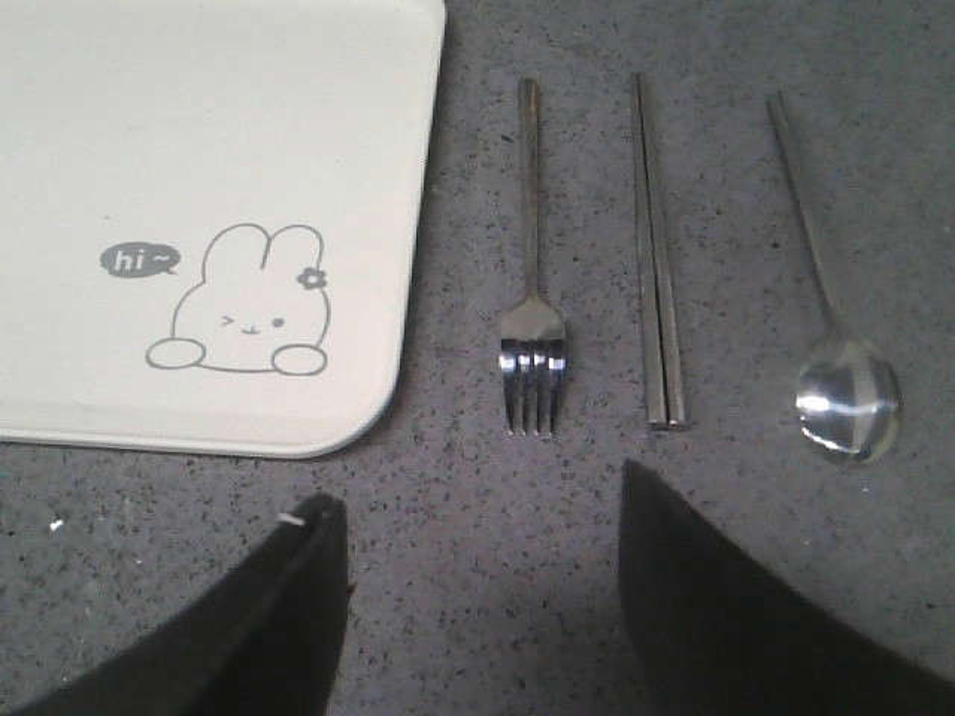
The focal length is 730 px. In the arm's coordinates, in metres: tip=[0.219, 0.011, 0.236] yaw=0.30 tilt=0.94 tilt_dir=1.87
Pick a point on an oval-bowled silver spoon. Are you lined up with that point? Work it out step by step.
Oval-bowled silver spoon: pixel (846, 387)
Where the gripper would land, going straight down: (495, 677)
Error right in the image ≈ 0.131 m
Error up in the image ≈ 0.095 m
Image right, in the arm's axes = (cos(yaw), sin(yaw)) = (cos(0.30), sin(0.30)) = (0.955, 0.296)
Image up, in the arm's axes = (-sin(yaw), cos(yaw)) = (-0.296, 0.955)
Move = error right × image right + error up × image up = 0.131 × (0.955, 0.296) + 0.095 × (-0.296, 0.955) = (0.097, 0.130) m
Target = tip + move = (0.219, 0.011) + (0.097, 0.130) = (0.316, 0.141) m
Length of the move = √(0.097² + 0.130²) = 0.162 m
Lined up (within 0.02 m)? 0.162 ≥ 0.02, so no
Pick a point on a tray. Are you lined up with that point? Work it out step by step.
Tray: pixel (214, 160)
Where the gripper would land, going straight down: (495, 677)
Error right in the image ≈ -0.119 m
Error up in the image ≈ 0.213 m
Image right, in the arm's axes = (cos(yaw), sin(yaw)) = (cos(0.30), sin(0.30)) = (0.955, 0.296)
Image up, in the arm's axes = (-sin(yaw), cos(yaw)) = (-0.296, 0.955)
Move = error right × image right + error up × image up = -0.119 × (0.955, 0.296) + 0.213 × (-0.296, 0.955) = (-0.177, 0.168) m
Target = tip + move = (0.219, 0.011) + (-0.177, 0.168) = (0.042, 0.179) m
Length of the move = √((-0.177)² + 0.168²) = 0.244 m
Lined up (within 0.02 m)? 0.244 ≥ 0.02, so no
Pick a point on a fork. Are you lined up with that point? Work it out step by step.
Fork: pixel (531, 358)
Where the gripper would land, going straight down: (495, 677)
Error right in the image ≈ 0.016 m
Error up in the image ≈ 0.107 m
Image right, in the arm's axes = (cos(yaw), sin(yaw)) = (cos(0.30), sin(0.30)) = (0.955, 0.296)
Image up, in the arm's axes = (-sin(yaw), cos(yaw)) = (-0.296, 0.955)
Move = error right × image right + error up × image up = 0.016 × (0.955, 0.296) + 0.107 × (-0.296, 0.955) = (-0.016, 0.107) m
Target = tip + move = (0.219, 0.011) + (-0.016, 0.107) = (0.203, 0.118) m
Length of the move = √((-0.016)² + 0.107²) = 0.108 m
Lined up (within 0.02 m)? 0.108 ≥ 0.02, so no
